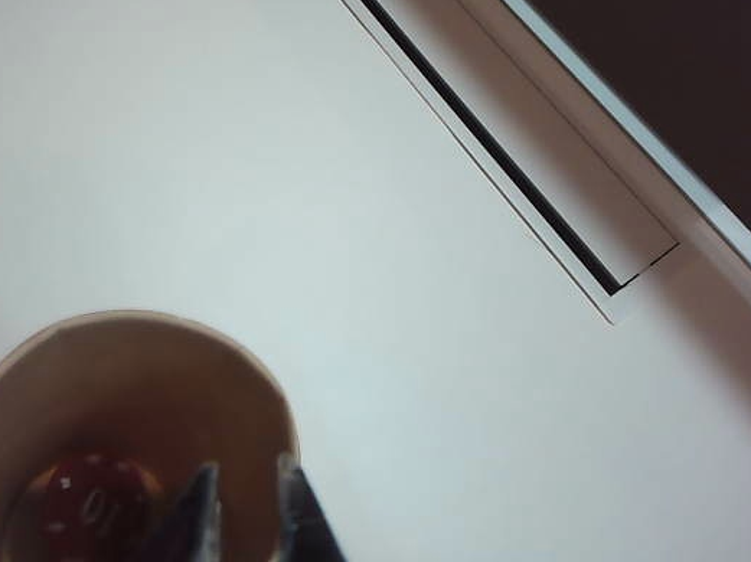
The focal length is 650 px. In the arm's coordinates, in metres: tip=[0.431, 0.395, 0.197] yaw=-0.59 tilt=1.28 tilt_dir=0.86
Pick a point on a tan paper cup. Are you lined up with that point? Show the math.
Tan paper cup: pixel (150, 388)
Going straight down, the gripper lands: below the image
Gap right in the image ≈ -0.006 m
Gap up in the image ≈ 0.047 m
Image right, in the arm's axes = (cos(yaw), sin(yaw)) = (cos(-0.59), sin(-0.59)) = (0.831, -0.556)
Image up, in the arm's axes = (-sin(yaw), cos(yaw)) = (0.556, 0.831)
Move = gap right · image right + gap up · image up = -0.006 · (0.831, -0.556) + 0.047 · (0.556, 0.831) = (0.021, 0.042) m
Goal = tip + move = (0.431, 0.395) + (0.021, 0.042) = (0.452, 0.437) m
Distance to move = √(0.021² + 0.042²) = 0.047 m
Lined up (within 0.02 m)? 0.047 ≥ 0.02, so no
